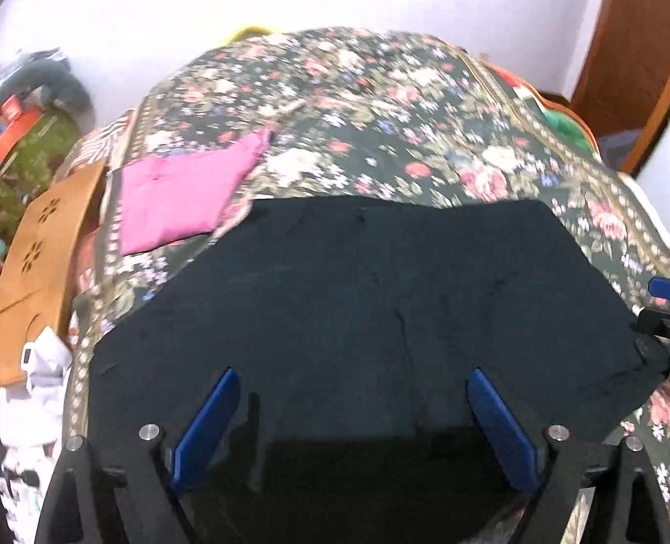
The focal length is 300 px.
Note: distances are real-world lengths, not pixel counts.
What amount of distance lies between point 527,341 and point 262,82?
0.622 m

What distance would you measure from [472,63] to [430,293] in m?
0.557

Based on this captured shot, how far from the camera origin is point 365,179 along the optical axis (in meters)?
0.290

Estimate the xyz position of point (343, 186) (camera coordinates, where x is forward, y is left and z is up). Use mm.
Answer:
(284, -8, 82)

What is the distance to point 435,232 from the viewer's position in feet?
0.671

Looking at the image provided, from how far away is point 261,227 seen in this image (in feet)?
0.757

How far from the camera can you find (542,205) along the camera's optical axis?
0.236m

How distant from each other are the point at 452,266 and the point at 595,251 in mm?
191

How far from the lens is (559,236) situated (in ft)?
0.669

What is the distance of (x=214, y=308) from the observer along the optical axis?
0.603 feet

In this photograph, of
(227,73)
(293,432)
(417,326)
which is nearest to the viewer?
(293,432)

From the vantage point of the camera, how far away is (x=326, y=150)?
30.9cm

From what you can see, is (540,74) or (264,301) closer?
(264,301)

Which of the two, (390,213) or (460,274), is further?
(390,213)

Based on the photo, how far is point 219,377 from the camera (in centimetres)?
10.1

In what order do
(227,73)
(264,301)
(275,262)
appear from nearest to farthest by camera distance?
(264,301) < (275,262) < (227,73)

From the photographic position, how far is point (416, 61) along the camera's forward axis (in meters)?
0.483

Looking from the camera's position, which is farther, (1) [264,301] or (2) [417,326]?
(1) [264,301]

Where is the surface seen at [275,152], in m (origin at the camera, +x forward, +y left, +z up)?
(0.316, 0.067, 0.133)

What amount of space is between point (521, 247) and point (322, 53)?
590 mm

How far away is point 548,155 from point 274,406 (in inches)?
16.60

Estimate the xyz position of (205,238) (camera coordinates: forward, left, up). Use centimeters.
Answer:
(36.3, 16.7, 4.4)

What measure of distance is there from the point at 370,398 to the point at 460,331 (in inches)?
2.39
